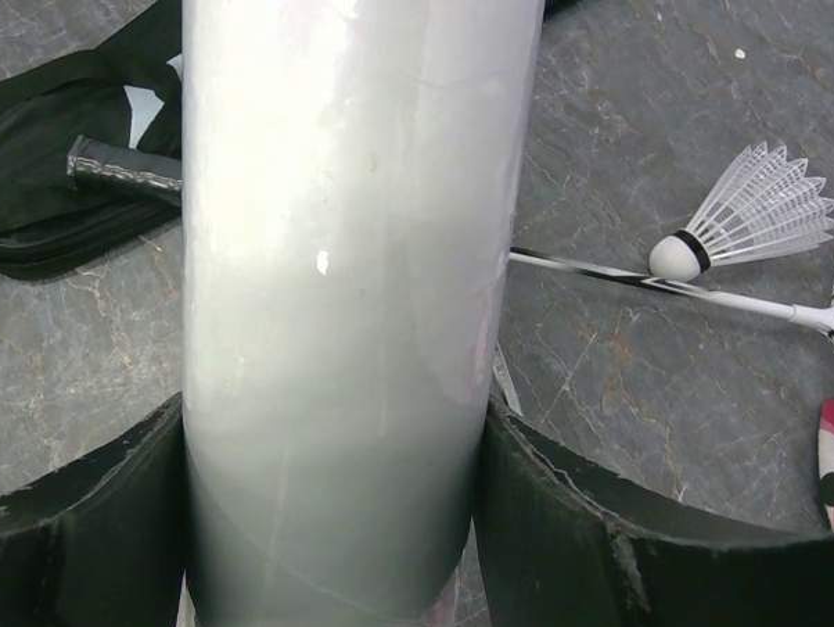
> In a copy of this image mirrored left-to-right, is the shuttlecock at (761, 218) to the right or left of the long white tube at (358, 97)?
left
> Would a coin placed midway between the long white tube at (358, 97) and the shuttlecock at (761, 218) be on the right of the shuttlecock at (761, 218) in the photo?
no
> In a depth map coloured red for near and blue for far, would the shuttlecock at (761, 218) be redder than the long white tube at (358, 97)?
no
